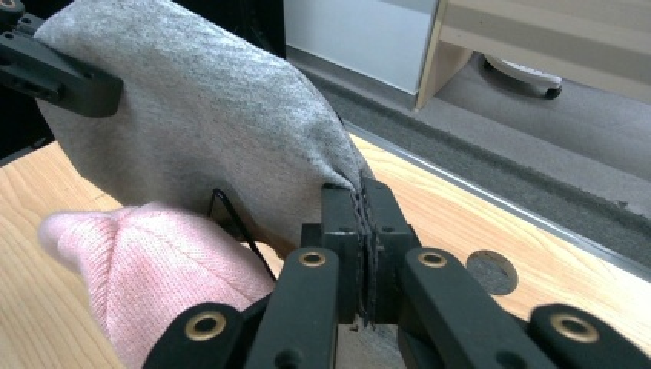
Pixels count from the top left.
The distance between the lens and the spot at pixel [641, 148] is 130 centimetres.
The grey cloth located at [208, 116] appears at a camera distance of 11 centimetres.
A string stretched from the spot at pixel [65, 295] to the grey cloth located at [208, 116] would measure 32 centimetres.
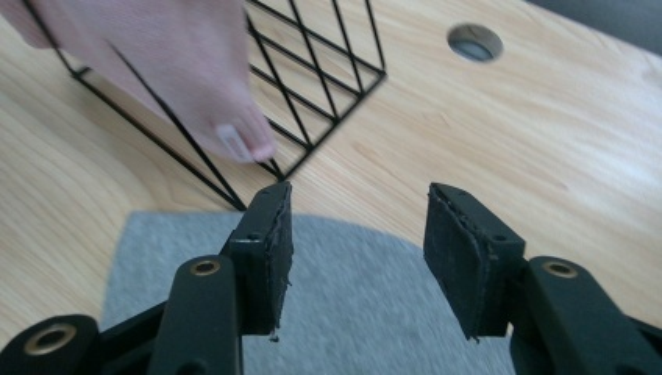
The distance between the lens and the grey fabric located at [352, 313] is 19 centimetres.
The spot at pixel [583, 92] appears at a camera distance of 28 centimetres.
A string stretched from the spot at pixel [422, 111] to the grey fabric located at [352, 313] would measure 16 centimetres.
